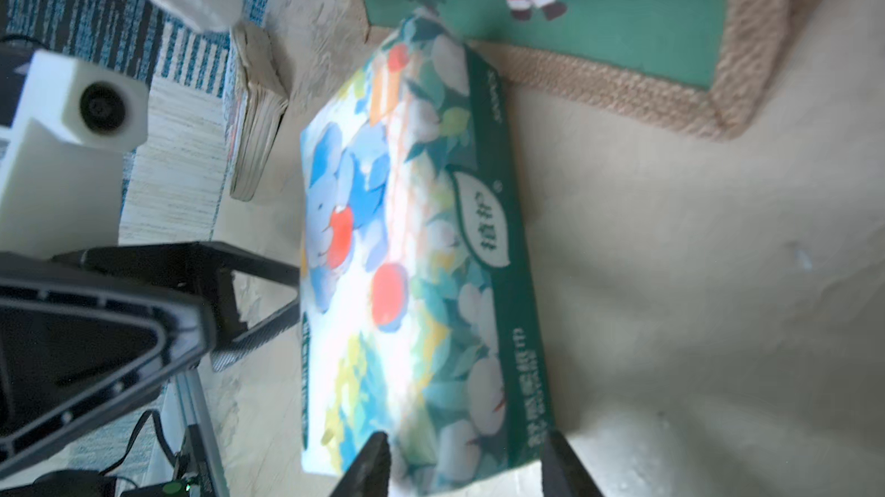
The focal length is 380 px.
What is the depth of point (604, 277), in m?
0.125
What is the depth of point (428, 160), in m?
0.120
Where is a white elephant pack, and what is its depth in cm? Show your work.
Position in the image: (422, 351)
Edge pixels: (425, 13), (427, 493)
Apparent size = sqrt((427 - 425)^2 + (493 - 13)^2) = 480 px
Physical size ≈ 14.1 cm
Depth = focal length * physical size / apparent size = 380 * 14.1 / 480 = 11.2 cm
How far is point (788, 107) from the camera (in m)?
0.095
